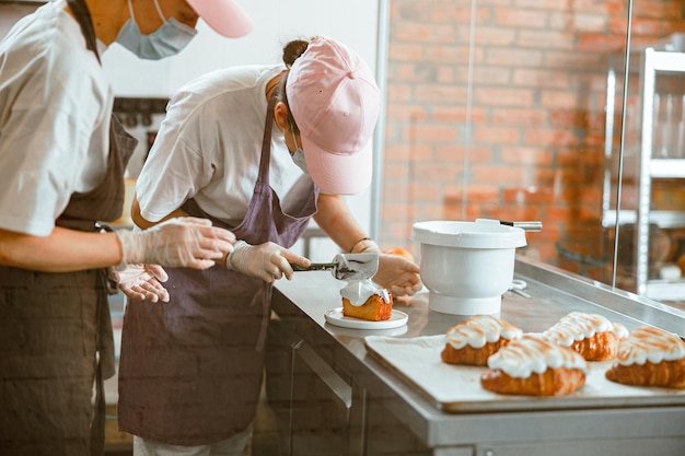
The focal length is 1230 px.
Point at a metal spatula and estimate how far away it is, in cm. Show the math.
Position in the image: (346, 266)
Opposite edges: (292, 268), (378, 265)
Apparent size = sqrt((378 - 292)^2 + (268 - 265)^2) = 86 px
Physical size ≈ 14.3 cm
Depth = focal length * physical size / apparent size = 1230 * 14.3 / 86 = 204.5 cm
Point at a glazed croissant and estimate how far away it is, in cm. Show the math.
Position in the image: (534, 369)
Opposite edges: (480, 376), (587, 367)
Apparent size = sqrt((587 - 480)^2 + (376 - 367)^2) = 107 px
Physical size ≈ 15.3 cm
Depth = focal length * physical size / apparent size = 1230 * 15.3 / 107 = 175.9 cm
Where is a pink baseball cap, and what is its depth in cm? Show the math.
Position in the image: (335, 115)
Opposite edges: (323, 37), (346, 194)
Apparent size = sqrt((346 - 323)^2 + (194 - 37)^2) = 159 px
Physical size ≈ 25.9 cm
Depth = focal length * physical size / apparent size = 1230 * 25.9 / 159 = 200.4 cm
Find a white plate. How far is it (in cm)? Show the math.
Position in the image: (363, 323)
Opposite edges: (324, 316), (406, 322)
Apparent size = sqrt((406 - 324)^2 + (322 - 316)^2) = 82 px
Physical size ≈ 13.7 cm
Depth = focal length * physical size / apparent size = 1230 * 13.7 / 82 = 205.5 cm
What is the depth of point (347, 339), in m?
1.992
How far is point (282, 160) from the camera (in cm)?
194.6
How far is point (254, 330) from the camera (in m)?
1.951
